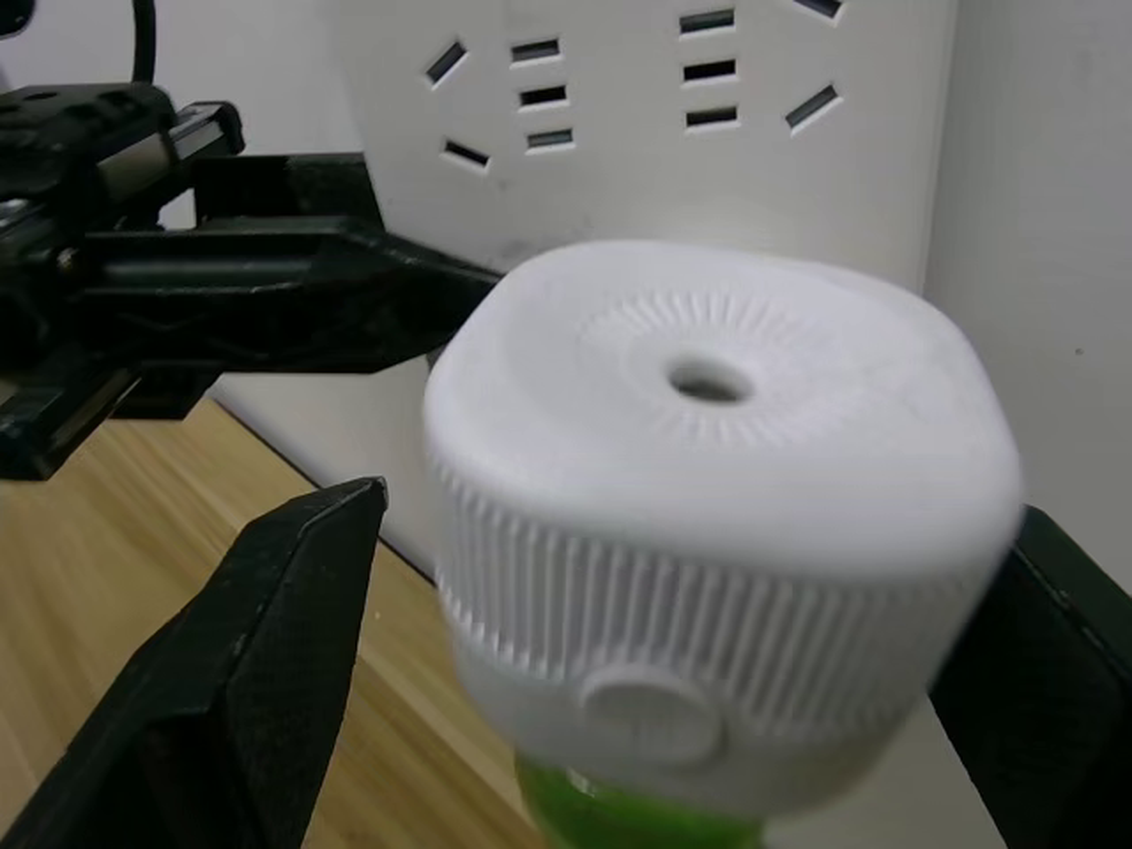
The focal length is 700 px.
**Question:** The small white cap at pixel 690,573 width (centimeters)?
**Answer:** About 5.7 cm.

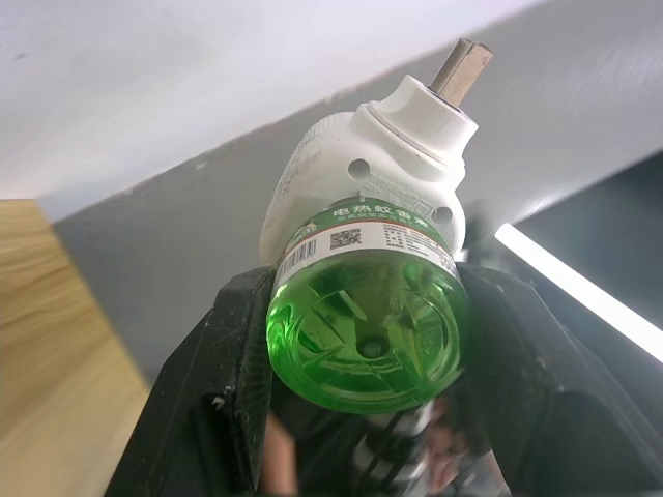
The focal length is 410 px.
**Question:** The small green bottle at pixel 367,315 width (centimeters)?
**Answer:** About 3.6 cm.

